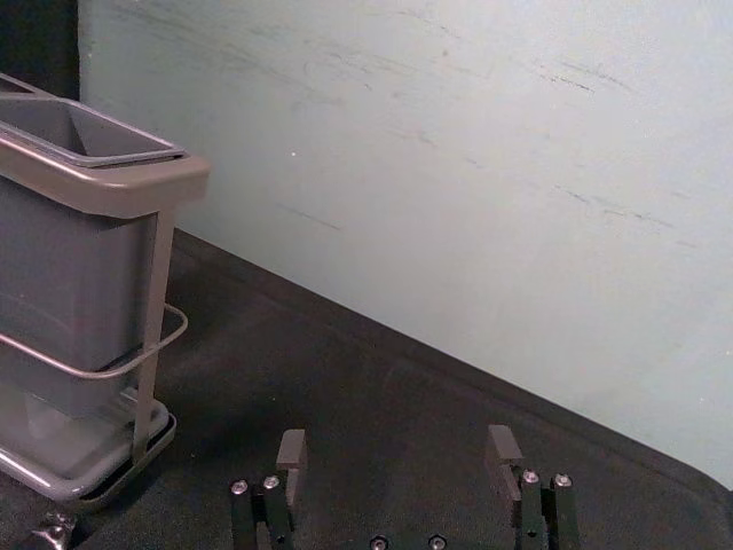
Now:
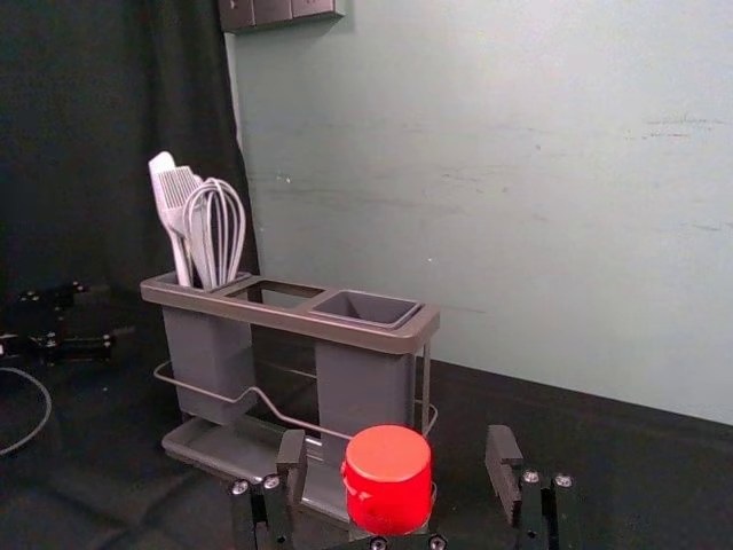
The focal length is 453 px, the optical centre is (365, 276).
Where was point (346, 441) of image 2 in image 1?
[8, 346]
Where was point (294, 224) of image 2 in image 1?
[137, 61]
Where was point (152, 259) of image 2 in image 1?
out of view
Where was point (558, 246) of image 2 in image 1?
[433, 176]
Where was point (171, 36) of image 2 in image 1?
out of view
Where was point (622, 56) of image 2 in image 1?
out of view
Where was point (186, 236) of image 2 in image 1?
out of view
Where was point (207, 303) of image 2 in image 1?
out of view
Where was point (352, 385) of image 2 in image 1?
[24, 256]
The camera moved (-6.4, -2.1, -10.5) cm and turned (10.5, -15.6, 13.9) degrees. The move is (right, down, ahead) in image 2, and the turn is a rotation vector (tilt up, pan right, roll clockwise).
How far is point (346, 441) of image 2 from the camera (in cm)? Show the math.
Same point in image 1: (8, 346)
Lens distortion: small
With the camera's turn undone = (8, 346) rotated by (-10.5, 15.6, -13.9) degrees = (194, 480)
Shift in x = 194 - 346 = -152 px
Pixels from centre = 194 - 365 = -171 px
Depth = (focal length * move right - pixels from centre * move ahead) / shift = (453 * (-6.4) - (-171) * (-10.5)) / (-152) = (-2899.2 - 1795.5) / (-152) = -4694.7 / (-152) = 30.9 cm
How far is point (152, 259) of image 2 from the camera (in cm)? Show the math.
Same point in image 1: out of view, so can't triangulate
Estimated depth: about 93.1 cm
